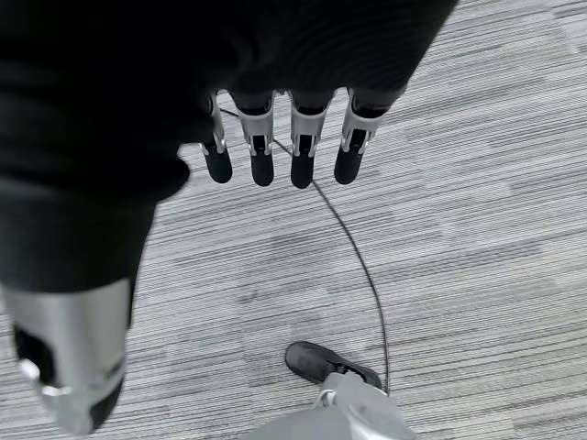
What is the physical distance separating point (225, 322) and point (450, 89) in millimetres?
688

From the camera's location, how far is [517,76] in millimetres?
612

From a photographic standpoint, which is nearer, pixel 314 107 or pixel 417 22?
pixel 417 22

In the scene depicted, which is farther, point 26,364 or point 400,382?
point 400,382

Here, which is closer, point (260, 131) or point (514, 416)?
point (260, 131)

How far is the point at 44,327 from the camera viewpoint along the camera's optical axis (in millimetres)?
66

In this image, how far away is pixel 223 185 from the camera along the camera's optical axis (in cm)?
66.0

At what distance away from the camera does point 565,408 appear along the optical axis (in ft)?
1.565

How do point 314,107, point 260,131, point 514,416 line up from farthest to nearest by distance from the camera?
point 514,416, point 260,131, point 314,107

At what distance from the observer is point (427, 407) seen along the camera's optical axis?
0.506 m

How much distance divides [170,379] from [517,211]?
0.749 m

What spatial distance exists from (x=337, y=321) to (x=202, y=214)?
368 mm

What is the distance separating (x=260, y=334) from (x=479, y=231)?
18.38 inches

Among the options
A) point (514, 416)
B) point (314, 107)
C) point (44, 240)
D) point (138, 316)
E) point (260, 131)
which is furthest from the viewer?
point (138, 316)

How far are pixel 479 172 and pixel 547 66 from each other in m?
0.293

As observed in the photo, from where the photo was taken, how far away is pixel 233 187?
65.6 cm

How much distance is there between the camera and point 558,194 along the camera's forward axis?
1.801 feet

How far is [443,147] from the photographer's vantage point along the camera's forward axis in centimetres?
60.1

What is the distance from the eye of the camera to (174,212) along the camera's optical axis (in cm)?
66.2

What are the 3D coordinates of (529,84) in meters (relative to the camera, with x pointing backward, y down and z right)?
(-0.604, -0.314, 0.525)

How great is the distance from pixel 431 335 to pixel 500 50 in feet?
2.073

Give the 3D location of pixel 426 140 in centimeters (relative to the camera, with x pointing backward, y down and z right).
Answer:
(-60.9, -19.6, 30.7)

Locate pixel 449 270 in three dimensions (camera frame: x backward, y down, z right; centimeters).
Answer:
(-54.8, 7.0, 32.1)
